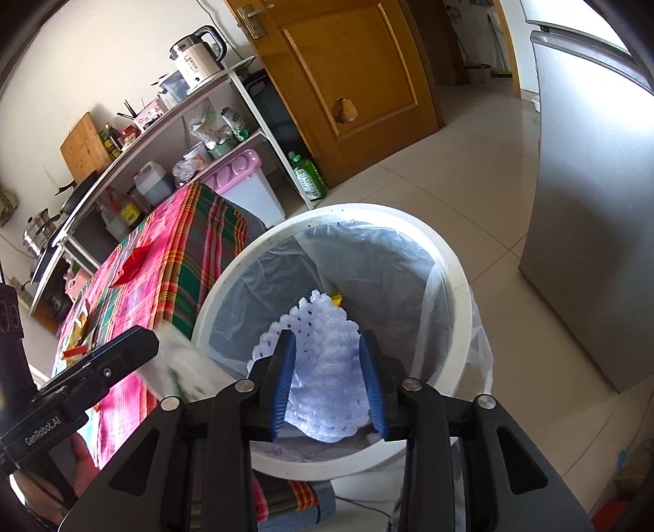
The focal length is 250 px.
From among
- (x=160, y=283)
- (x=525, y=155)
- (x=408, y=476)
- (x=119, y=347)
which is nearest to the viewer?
(x=408, y=476)

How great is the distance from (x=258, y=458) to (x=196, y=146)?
138.0 centimetres

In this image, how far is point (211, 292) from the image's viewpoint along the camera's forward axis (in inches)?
9.82

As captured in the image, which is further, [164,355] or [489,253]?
[489,253]

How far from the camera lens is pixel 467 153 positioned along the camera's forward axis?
3.245 feet

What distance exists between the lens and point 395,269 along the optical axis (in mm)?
255

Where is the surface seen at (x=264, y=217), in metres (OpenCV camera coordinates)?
(-0.277, -0.265, 1.104)

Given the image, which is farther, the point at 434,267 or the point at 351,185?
the point at 351,185

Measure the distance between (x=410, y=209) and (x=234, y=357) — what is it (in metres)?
0.85

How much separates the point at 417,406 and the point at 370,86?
1263 mm

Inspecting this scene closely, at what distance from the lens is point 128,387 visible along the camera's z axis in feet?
0.51

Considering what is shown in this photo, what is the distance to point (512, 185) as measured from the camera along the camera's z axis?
769 millimetres

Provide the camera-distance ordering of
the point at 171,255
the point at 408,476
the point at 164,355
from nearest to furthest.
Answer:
1. the point at 408,476
2. the point at 164,355
3. the point at 171,255

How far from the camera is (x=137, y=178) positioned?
94.1cm

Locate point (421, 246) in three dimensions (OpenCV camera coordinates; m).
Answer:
(0.079, -0.024, 0.196)

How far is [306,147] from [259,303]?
0.98m

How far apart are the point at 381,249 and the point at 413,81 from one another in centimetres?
126.0

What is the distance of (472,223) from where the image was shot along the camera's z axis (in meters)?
0.74

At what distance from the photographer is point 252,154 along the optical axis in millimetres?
1041

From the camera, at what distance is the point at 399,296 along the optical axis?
271 mm

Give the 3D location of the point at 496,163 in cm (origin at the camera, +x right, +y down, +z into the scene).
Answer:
(78.8, -51.8, 87.7)

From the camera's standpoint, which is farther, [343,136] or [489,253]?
[343,136]

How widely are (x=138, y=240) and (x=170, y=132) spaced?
40.45 inches
